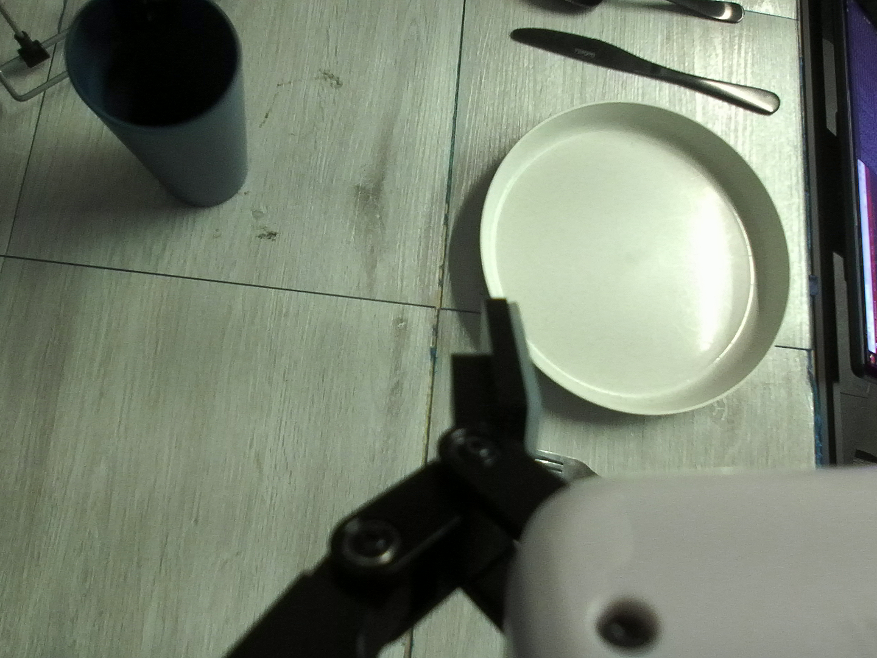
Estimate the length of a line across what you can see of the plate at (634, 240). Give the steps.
Physical size ≈ 25.1 cm
Opposite edges: (550, 119), (725, 393)
Apparent size = sqrt((725 - 550)^2 + (393 - 119)^2) = 325 px
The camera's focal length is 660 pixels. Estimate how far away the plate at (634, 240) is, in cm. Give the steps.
Depth = focal length * physical size / apparent size = 660 * 25.1 / 325 = 51.0 cm
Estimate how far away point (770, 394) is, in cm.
51.7
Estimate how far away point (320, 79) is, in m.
0.52
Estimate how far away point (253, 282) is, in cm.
48.2
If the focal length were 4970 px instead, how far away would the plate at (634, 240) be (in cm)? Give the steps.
Depth = focal length * physical size / apparent size = 4970 * 25.1 / 325 = 383.8 cm
